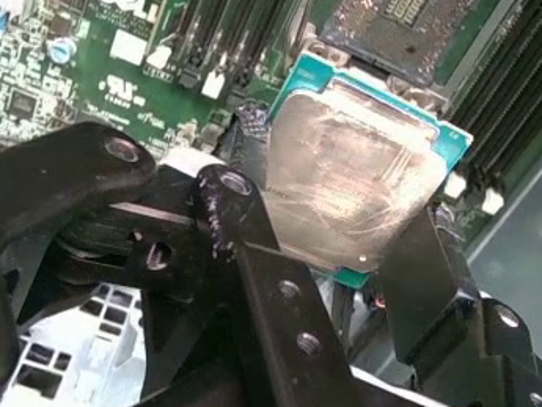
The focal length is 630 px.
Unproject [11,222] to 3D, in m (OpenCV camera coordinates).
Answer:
(-0.032, 0.002, 0.079)

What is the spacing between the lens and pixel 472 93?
26.6 cm

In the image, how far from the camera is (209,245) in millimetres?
99

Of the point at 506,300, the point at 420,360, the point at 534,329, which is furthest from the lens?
the point at 506,300

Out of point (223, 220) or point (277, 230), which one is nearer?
point (223, 220)

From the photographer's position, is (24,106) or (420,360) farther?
(24,106)

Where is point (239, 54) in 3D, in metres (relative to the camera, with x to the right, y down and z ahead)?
(-0.013, -0.062, 0.261)

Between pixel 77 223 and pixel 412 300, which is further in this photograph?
pixel 412 300

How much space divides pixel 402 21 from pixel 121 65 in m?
0.119

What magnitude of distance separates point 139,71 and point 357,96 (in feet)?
0.512

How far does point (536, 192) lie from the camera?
0.908 ft

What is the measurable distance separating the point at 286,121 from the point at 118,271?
53 mm

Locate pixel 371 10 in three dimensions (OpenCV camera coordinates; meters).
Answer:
(0.040, -0.076, 0.248)

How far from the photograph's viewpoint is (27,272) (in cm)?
8.9

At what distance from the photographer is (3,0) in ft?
0.818

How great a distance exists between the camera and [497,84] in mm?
264

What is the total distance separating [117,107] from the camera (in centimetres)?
28.0

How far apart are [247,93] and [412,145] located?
0.473ft

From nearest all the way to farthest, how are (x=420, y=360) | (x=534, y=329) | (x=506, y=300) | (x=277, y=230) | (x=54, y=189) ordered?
(x=54, y=189) → (x=420, y=360) → (x=277, y=230) → (x=534, y=329) → (x=506, y=300)

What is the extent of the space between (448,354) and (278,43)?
0.575 feet

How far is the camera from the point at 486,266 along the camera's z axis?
0.294 metres

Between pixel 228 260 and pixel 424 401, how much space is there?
0.036 meters

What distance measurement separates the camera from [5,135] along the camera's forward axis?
0.954 ft
